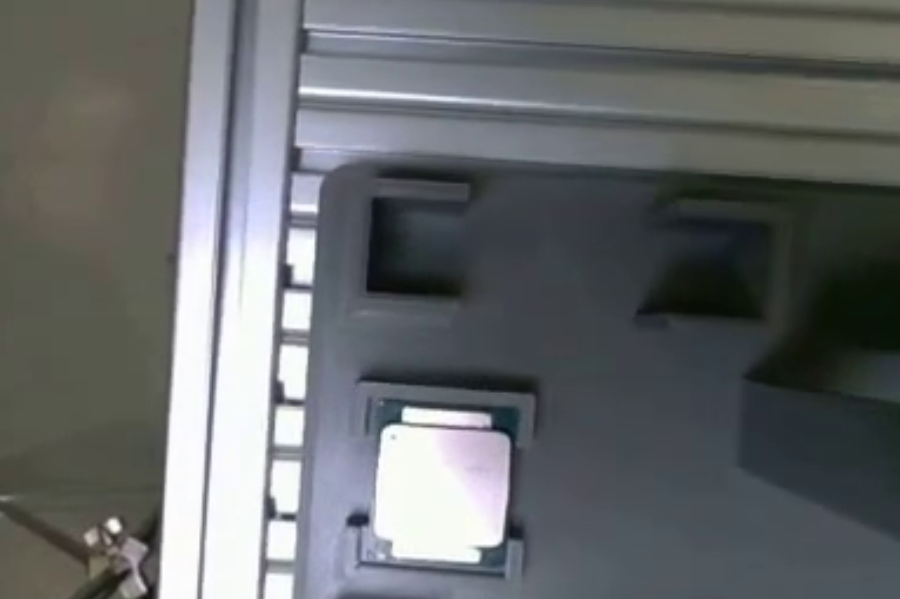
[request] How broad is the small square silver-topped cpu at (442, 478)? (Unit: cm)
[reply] About 4.1 centimetres, judging by the image.
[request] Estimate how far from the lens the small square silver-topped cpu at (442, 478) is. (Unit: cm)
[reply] 29.0 centimetres.
